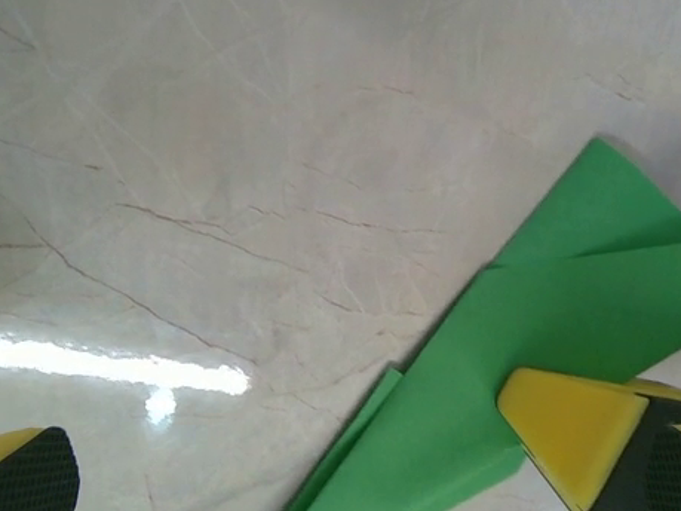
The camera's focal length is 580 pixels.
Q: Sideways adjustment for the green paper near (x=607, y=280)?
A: About 3.3 in right, I think.
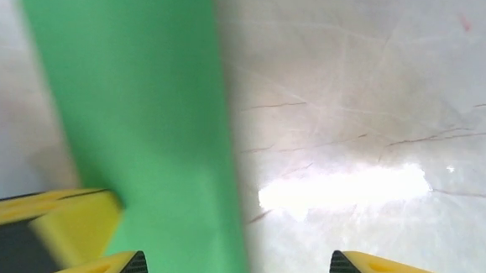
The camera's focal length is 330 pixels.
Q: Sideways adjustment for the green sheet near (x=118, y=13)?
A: About 1.7 in left, I think.
